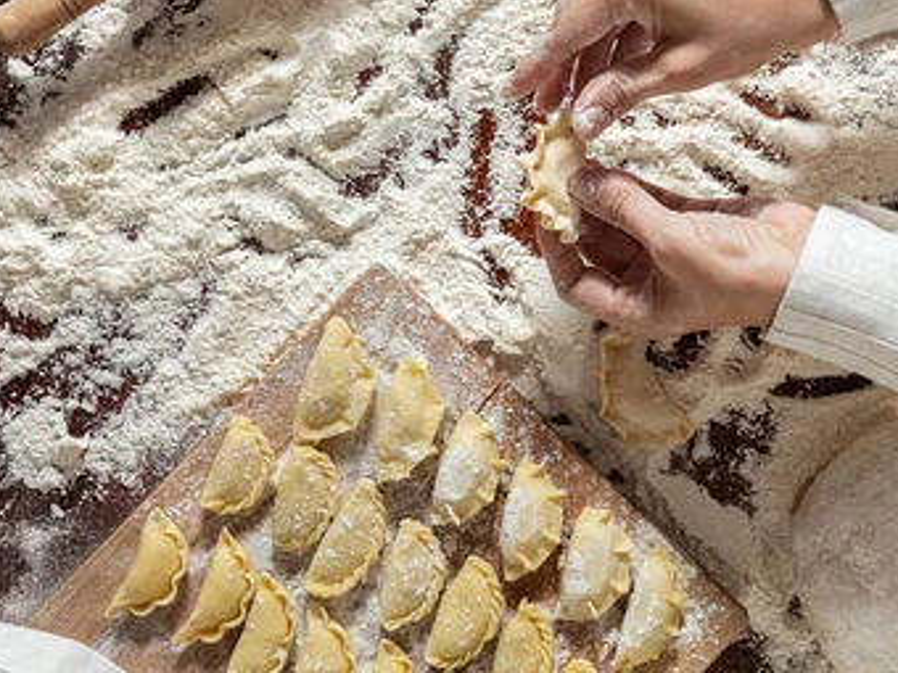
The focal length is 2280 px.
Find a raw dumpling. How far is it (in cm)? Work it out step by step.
Pixel: (529, 521)
Edges: (521, 576), (537, 465)
Size in pixels = √((537 − 521)² + (576 − 465)²) = 112 px
Real size ≈ 5.9 cm
Depth = focal length × real size / size in pixels = 2280 × 5.9 / 112 = 120.1 cm
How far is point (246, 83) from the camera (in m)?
1.248
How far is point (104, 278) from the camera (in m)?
1.248
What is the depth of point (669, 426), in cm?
122.7
